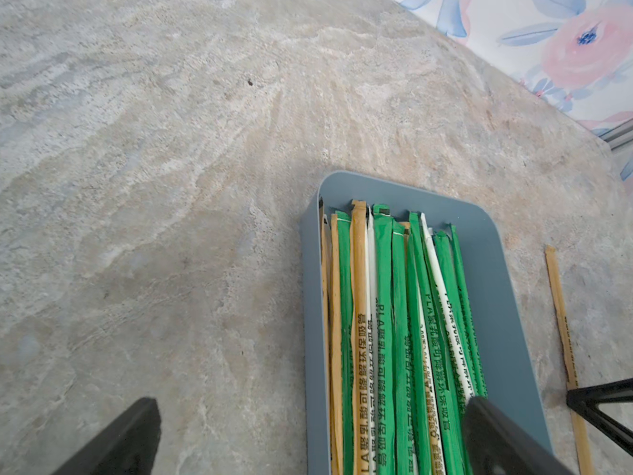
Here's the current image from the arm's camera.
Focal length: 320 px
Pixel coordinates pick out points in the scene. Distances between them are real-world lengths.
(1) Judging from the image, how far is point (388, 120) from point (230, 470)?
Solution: 30.5cm
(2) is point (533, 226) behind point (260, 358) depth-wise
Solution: yes
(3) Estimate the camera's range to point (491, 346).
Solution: 27.4cm
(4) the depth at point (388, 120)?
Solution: 33.2cm
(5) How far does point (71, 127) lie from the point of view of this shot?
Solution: 19.0cm
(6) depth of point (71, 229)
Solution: 17.4cm
